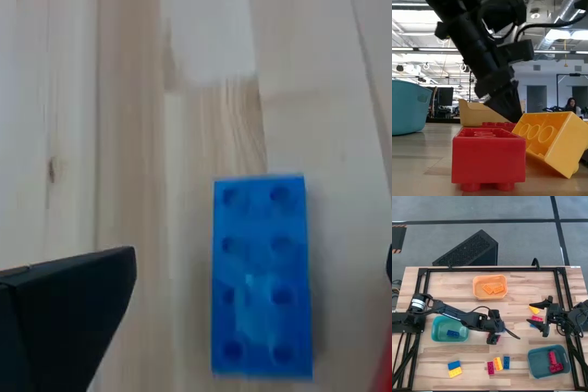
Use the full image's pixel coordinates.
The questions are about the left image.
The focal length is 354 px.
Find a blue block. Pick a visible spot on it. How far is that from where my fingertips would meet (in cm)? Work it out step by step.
Where the fingertips would meet: at (261, 260), depth ≈ 11.0 cm
Blue block: at (259, 271), depth ≈ 11.3 cm
Forward = object depth - fingertip depth = 11.3 - 11.0 = 0.3 cm
Right of the fingertips ≈ 0.0 cm
Down from the fingertips ≈ 0.4 cm
Straight-line distance = √(forward² + right² + down²) = √(0.3² + 0.0² + 0.4²) = 0.5 cm
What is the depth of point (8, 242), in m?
0.161
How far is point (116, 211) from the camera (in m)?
0.151
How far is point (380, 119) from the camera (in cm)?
13.3
